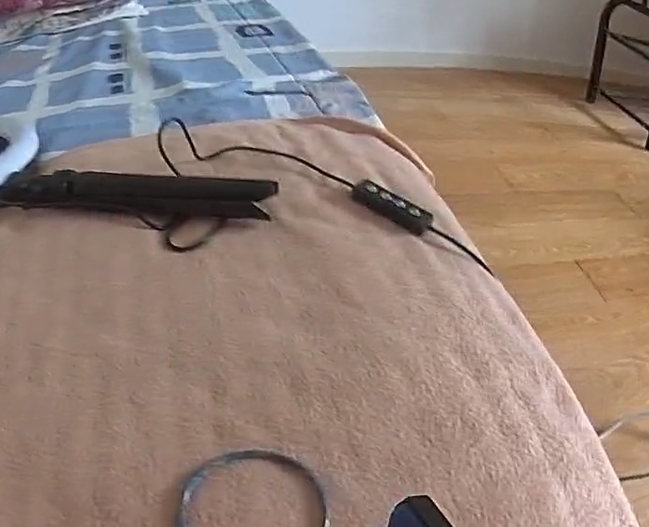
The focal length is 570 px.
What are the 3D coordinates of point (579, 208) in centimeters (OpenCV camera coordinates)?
(56.0, -13.0, 115.4)

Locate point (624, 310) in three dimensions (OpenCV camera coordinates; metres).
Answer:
(0.537, 0.063, 0.911)

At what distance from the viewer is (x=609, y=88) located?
1.767 meters

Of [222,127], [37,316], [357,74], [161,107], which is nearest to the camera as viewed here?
[37,316]

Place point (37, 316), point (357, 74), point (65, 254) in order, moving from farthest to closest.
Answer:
point (357, 74) > point (65, 254) > point (37, 316)

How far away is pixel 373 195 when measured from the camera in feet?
1.504

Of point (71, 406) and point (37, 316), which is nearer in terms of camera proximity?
point (71, 406)

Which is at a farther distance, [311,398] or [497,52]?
[497,52]

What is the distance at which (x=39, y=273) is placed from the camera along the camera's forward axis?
0.375 meters

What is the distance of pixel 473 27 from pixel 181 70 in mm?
1286

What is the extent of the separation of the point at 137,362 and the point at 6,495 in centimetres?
10.9

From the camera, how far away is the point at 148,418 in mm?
284

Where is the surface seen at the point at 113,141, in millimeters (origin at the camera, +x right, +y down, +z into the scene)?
(-201, -124, 526)

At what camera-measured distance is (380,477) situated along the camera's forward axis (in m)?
0.271

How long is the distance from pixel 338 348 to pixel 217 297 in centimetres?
8.8

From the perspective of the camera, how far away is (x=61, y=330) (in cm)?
33.2

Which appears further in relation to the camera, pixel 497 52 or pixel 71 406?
pixel 497 52

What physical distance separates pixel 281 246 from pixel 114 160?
19.5cm

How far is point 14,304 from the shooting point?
0.346 m

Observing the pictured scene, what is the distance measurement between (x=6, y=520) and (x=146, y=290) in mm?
181

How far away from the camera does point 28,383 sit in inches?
11.63

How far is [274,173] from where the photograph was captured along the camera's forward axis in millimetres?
488

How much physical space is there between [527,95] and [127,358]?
5.383 feet
